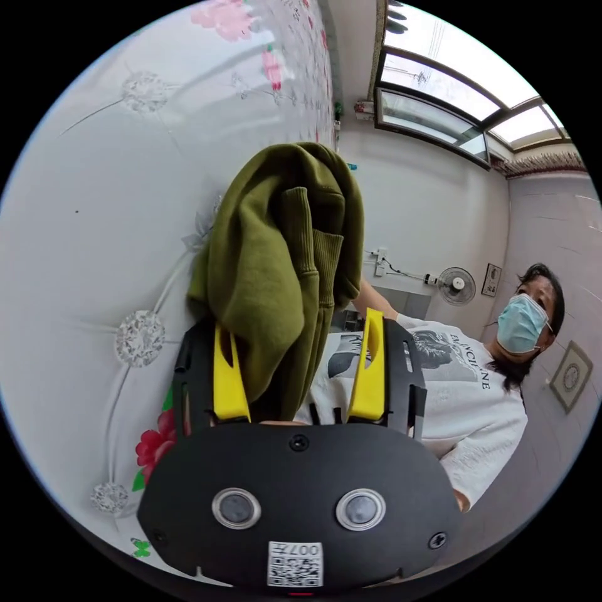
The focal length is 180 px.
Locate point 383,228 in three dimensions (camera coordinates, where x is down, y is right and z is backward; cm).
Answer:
(-90.4, 93.9, -180.7)

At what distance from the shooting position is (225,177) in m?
0.10

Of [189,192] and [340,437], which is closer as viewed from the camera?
[340,437]

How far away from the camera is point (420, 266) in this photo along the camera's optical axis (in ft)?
6.09

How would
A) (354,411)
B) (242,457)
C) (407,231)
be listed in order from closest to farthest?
1. (242,457)
2. (354,411)
3. (407,231)

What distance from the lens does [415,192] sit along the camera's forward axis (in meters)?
1.54

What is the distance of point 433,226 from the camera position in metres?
1.63

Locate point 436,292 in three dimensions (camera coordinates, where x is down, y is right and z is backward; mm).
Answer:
(-183, 1748, -1914)

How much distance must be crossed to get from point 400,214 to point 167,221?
7.441 feet

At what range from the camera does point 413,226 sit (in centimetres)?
170.2

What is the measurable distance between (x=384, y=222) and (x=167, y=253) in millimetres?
2201

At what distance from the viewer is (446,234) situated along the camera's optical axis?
5.297 feet

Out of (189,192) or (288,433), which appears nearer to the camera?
(288,433)

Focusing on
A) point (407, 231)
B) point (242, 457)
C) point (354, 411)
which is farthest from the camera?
point (407, 231)

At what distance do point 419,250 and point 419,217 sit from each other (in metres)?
0.40

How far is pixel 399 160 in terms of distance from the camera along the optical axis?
143.8 cm

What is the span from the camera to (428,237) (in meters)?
1.70

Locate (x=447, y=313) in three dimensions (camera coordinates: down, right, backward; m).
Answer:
(0.102, 2.021, -1.966)

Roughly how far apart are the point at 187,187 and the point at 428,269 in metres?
2.44

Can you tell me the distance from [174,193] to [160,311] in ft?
0.20

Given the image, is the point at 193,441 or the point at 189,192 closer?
the point at 193,441

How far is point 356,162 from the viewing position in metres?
1.58

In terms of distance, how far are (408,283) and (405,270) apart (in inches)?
6.99
